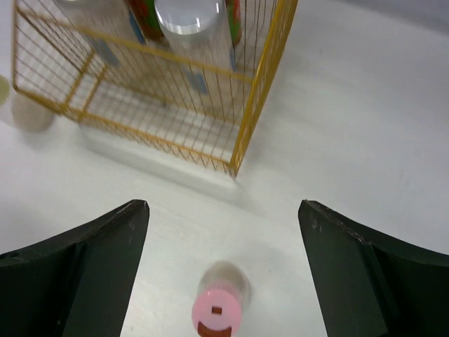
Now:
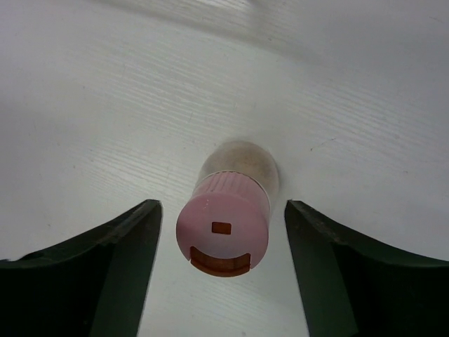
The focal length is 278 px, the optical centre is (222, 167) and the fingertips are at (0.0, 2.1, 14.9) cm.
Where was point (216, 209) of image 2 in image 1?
[214, 299]
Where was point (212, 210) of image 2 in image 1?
[212, 299]
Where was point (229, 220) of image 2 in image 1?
[221, 305]
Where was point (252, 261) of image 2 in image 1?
[232, 332]
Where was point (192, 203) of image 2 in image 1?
[201, 295]
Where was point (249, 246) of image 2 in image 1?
[231, 322]
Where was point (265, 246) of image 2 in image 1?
[239, 324]
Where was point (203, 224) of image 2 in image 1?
[206, 307]
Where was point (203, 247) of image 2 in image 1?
[206, 322]
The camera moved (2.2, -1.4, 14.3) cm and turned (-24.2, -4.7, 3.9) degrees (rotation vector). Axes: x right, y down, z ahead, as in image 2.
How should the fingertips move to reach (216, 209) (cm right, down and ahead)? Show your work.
Match in image 1: (214, 299)
Lens distortion: small
Corrected for the turn = (214, 299) rotated by (24.2, 4.7, -3.9) degrees = (241, 172)
Shift in y = 172 - 209 = -37 px
Pixels from centre = 172 - 167 = 5 px
Depth = (focal length * move down - pixels from centre * move ahead) / shift = (278 * (-1.4) - 5 * 14.3) / (-37) = (-389.2 - 71.5) / (-37) = -460.7 / (-37) = 12.5 cm
Right of the camera = (x - centre x) * depth / focal length = (216 - 222) * 12.5 / 278 = -0.3 cm
Down from the camera = (y - centre y) * depth / focal length = (209 - 167) * 12.5 / 278 = 1.9 cm
From the fingertips = (right, down, depth) - fingertips = (-0.3, 1.9, 12.5) - (0.0, 2.1, 14.9) = (-0.3, -0.2, -2.4) cm
Between the fingers? no
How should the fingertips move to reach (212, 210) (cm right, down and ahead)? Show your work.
Match in image 1: (212, 299)
Lens distortion: small
Corrected for the turn = (212, 299) rotated by (24.2, 4.7, -3.9) degrees = (239, 173)
Shift in y = 173 - 210 = -37 px
Pixels from centre = 173 - 167 = 6 px
Depth = (focal length * move down - pixels from centre * move ahead) / shift = (278 * (-1.4) - 6 * 14.3) / (-37) = (-389.2 - 85.8) / (-37) = -475 / (-37) = 12.8 cm
Right of the camera = (x - centre x) * depth / focal length = (212 - 222) * 12.8 / 278 = -0.5 cm
Down from the camera = (y - centre y) * depth / focal length = (210 - 167) * 12.8 / 278 = 2.0 cm
From the fingertips = (right, down, depth) - fingertips = (-0.5, 2.0, 12.8) - (0.0, 2.1, 14.9) = (-0.5, -0.1, -2.1) cm
Between the fingers? maybe
